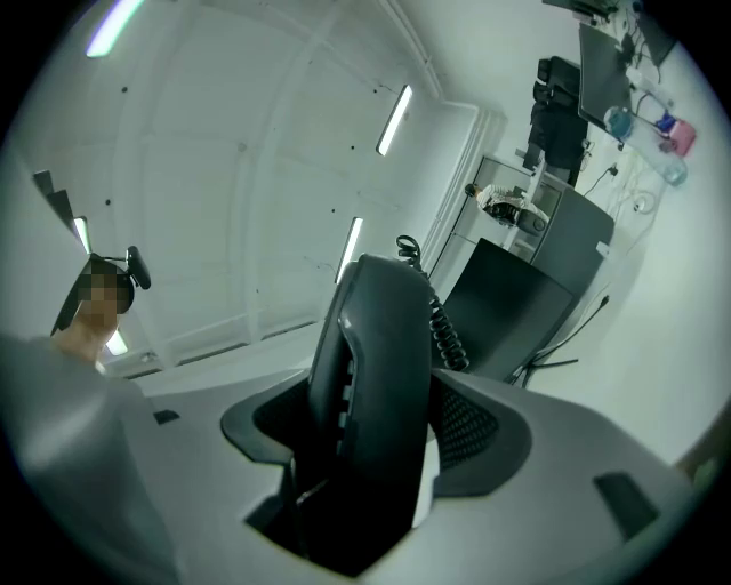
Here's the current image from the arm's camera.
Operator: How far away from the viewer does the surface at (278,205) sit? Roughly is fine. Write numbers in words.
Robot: Six feet
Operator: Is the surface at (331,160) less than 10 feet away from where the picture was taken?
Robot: Yep
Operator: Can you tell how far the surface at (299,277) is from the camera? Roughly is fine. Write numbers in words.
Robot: Nine feet
